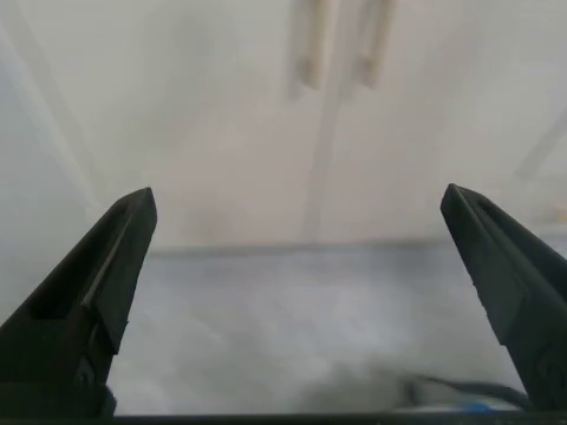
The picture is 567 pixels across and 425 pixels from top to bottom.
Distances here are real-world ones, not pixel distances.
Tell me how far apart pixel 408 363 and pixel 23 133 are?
0.836 meters

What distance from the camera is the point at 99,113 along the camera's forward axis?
524 mm

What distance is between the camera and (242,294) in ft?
2.947

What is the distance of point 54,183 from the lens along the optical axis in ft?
1.894

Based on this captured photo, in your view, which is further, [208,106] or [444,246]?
[444,246]

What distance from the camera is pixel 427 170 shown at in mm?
700

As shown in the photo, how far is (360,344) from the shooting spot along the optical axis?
2.829ft

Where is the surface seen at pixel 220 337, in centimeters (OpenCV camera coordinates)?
(-14.2, 27.6, 84.3)

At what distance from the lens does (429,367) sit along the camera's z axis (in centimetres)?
84.7

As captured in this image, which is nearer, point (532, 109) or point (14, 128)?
point (14, 128)

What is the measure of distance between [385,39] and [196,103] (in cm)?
25.9

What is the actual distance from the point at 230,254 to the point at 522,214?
0.674m

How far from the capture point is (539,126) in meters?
0.643

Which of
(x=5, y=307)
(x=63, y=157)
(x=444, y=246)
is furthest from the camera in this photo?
(x=444, y=246)

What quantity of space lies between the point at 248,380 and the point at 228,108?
1.848 ft

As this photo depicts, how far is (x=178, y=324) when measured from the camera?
84.8cm

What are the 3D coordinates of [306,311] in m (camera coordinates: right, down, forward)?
(0.051, 0.229, 0.893)

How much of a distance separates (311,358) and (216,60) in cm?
63.7

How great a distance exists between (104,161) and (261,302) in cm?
47.6

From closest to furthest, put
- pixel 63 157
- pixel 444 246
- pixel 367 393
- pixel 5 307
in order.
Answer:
pixel 5 307, pixel 63 157, pixel 367 393, pixel 444 246

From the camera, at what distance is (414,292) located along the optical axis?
94.1cm

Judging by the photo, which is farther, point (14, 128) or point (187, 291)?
point (187, 291)

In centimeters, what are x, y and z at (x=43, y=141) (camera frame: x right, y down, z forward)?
(-35.0, -10.4, 54.3)
